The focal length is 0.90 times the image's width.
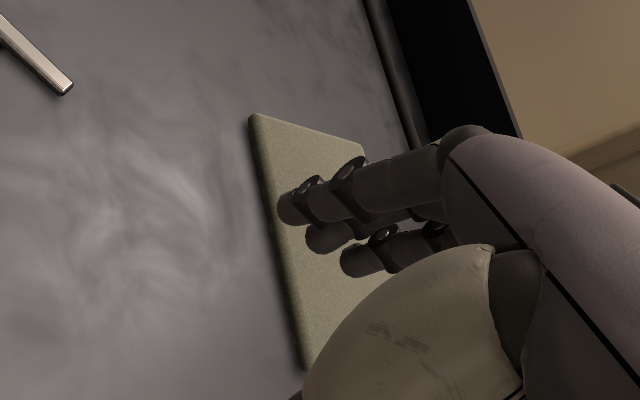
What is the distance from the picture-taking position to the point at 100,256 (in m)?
0.35

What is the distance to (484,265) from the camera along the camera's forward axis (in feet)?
0.26

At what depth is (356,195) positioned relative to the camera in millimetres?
147

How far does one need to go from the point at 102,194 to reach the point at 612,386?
13.63 inches

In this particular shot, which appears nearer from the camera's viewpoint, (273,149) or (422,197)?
(422,197)

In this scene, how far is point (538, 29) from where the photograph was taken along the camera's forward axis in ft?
6.44

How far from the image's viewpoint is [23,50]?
13.80 inches

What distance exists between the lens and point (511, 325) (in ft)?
0.25

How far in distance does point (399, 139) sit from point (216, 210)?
0.34m

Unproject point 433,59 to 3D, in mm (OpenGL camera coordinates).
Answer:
(157, 194, -800)

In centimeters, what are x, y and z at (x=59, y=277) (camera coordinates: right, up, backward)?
(-14.5, -4.3, -32.2)

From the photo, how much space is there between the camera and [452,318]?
77 mm

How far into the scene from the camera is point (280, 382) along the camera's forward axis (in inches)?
16.35

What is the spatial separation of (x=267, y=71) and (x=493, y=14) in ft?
5.73

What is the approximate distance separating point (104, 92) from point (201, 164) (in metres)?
0.09

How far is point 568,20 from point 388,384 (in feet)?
6.84

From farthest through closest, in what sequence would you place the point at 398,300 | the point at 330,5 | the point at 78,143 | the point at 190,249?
the point at 330,5, the point at 190,249, the point at 78,143, the point at 398,300

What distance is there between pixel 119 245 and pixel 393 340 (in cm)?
30.9

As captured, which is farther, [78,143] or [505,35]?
[505,35]

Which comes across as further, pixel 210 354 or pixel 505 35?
pixel 505 35

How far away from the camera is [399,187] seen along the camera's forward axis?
13.5cm

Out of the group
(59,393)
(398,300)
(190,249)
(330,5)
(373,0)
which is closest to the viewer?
(398,300)

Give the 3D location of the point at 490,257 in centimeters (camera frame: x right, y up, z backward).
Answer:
(2.4, -0.8, -8.2)
